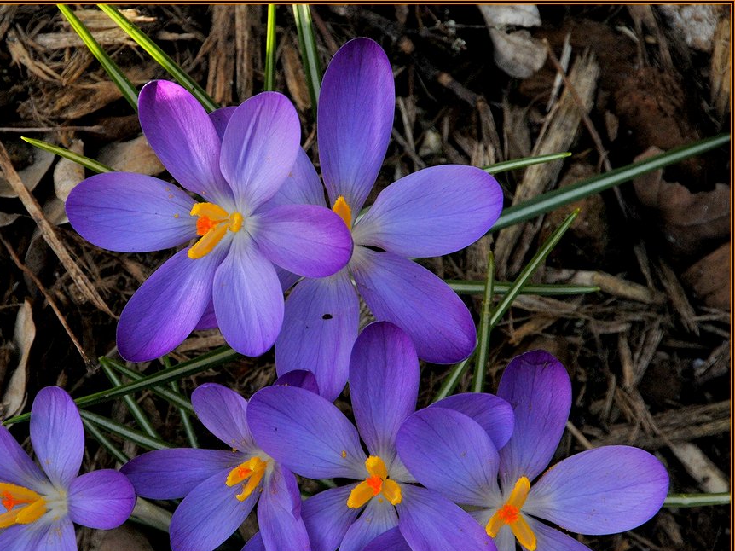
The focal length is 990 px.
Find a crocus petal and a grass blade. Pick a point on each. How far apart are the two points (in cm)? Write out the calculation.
Crocus petal: pixel (355, 121), depth: about 17.3 cm
Grass blade: pixel (601, 182), depth: about 21.1 cm
Difference in the image plane: about 5.6 cm
Depth difference = 21.1 - 17.3 = 3.8 cm
Straight-line distance = sqrt(difference in the image plane^2 + depth difference^2) = sqrt(5.6^2 + 3.8^2) = 6.8 cm
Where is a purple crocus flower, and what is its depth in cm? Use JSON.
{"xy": [379, 231], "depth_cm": 17.6}
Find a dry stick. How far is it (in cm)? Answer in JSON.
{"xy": [10, 176], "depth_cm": 22.2}
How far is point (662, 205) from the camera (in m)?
0.234
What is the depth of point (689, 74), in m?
0.247
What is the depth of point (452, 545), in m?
0.163
